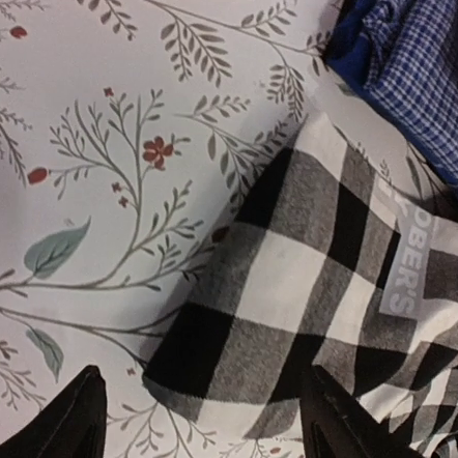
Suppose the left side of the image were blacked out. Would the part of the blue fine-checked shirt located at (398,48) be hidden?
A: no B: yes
A
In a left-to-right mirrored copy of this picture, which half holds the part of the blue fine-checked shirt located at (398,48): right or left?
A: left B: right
A
